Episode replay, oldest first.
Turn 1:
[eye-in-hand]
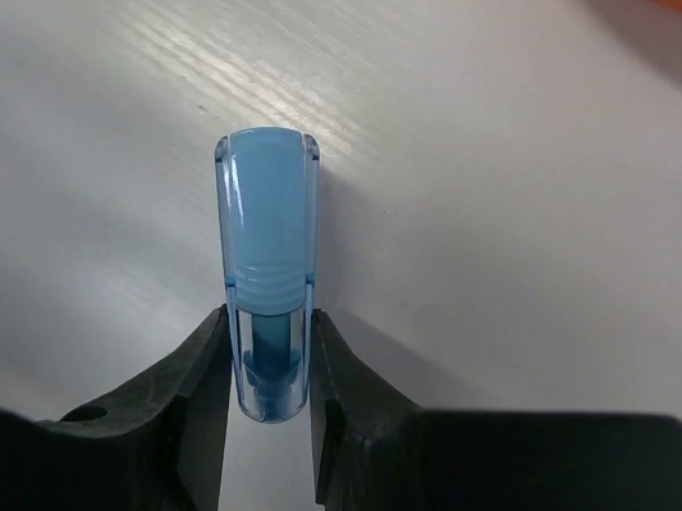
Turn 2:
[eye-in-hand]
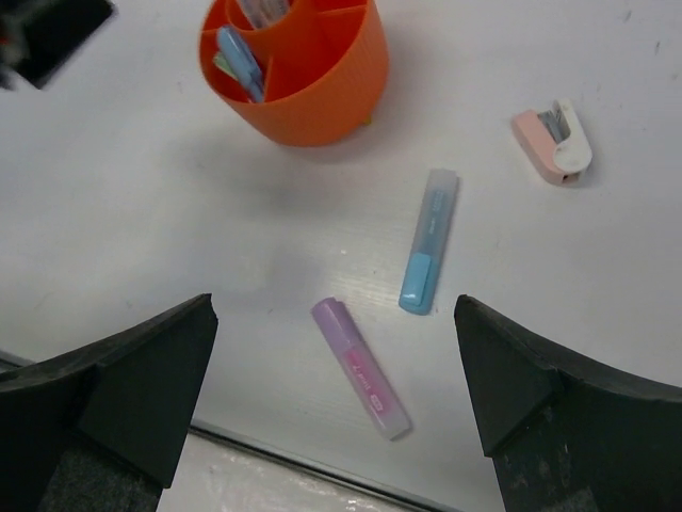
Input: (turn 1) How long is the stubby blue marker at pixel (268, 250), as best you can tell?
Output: Roughly 8.4 cm.
